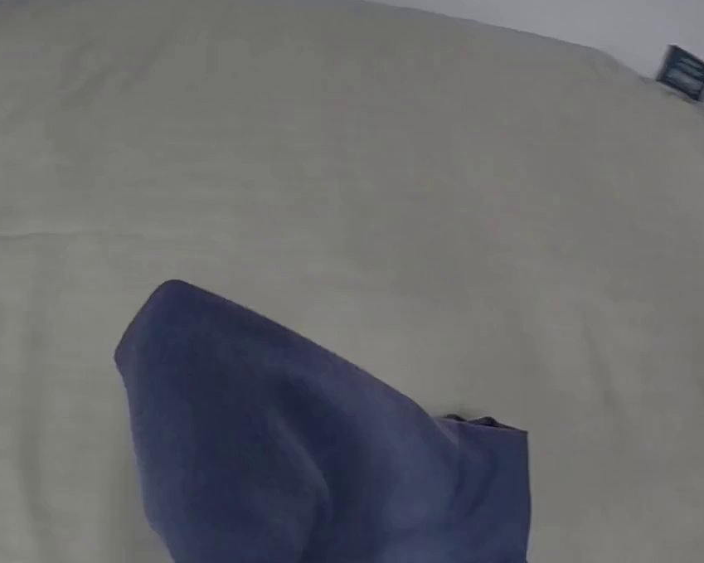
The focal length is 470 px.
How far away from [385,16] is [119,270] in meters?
0.714

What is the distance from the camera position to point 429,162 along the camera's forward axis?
43.6 cm

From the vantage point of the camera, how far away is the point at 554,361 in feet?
1.042

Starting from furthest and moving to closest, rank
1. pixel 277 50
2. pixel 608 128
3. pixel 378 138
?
1. pixel 608 128
2. pixel 277 50
3. pixel 378 138

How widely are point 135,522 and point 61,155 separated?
33.2 cm

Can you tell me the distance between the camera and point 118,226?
12.42 inches

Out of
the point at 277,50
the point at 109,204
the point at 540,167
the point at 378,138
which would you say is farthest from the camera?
the point at 277,50

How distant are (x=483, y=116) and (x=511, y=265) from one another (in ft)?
0.812

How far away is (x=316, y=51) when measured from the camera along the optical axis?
0.584 m

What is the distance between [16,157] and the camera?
35.3cm

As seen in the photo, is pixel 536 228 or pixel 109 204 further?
pixel 536 228

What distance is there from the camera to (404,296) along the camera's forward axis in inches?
12.74

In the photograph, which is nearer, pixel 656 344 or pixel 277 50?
pixel 656 344

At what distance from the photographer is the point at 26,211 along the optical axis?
31.0cm

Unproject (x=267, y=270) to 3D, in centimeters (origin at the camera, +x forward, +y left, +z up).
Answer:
(31.4, 5.6, 0.8)

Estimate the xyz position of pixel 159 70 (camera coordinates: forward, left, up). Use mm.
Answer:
(495, 211, 260)

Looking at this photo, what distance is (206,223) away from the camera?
33.2 centimetres

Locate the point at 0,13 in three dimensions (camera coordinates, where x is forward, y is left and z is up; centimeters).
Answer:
(66.4, 63.8, 58.0)

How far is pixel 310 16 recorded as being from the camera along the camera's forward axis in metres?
0.708

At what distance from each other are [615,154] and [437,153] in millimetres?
303

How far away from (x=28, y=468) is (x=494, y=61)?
2.616 feet

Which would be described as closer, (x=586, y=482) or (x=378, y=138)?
(x=586, y=482)

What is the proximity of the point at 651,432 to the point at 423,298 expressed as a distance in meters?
0.202
